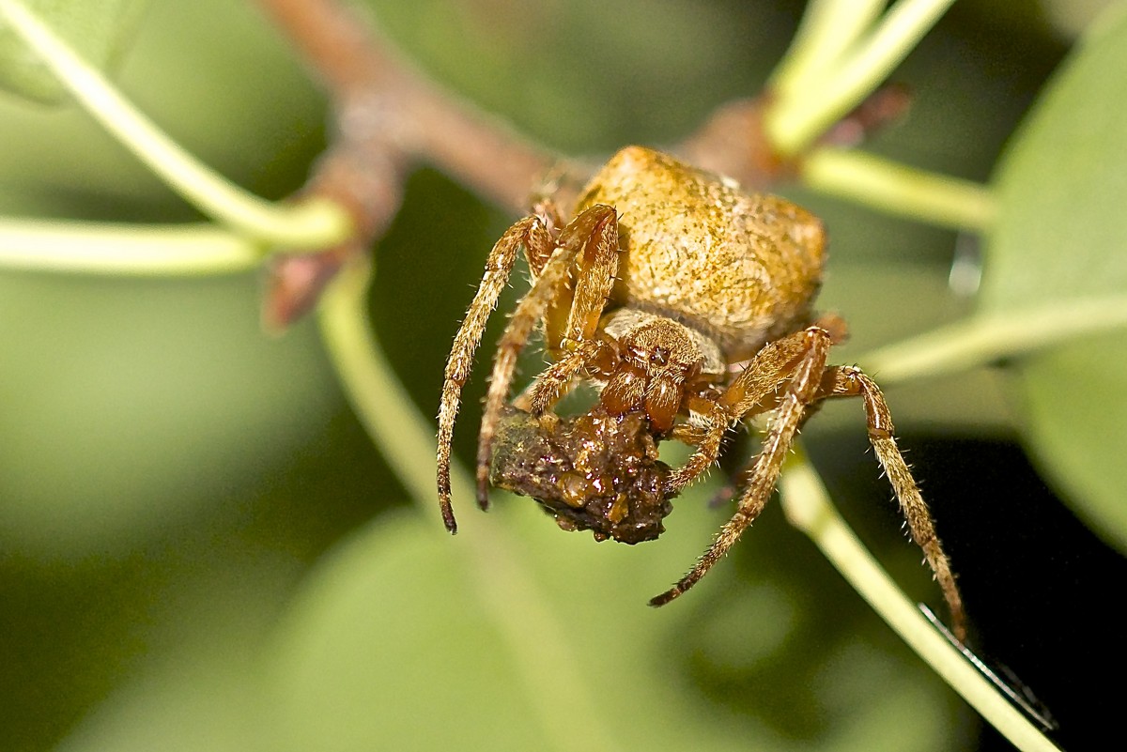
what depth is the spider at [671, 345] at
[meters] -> 0.055 meters
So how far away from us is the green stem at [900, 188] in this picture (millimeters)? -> 66 millimeters
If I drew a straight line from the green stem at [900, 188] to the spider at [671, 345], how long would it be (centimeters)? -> 1.6 centimeters
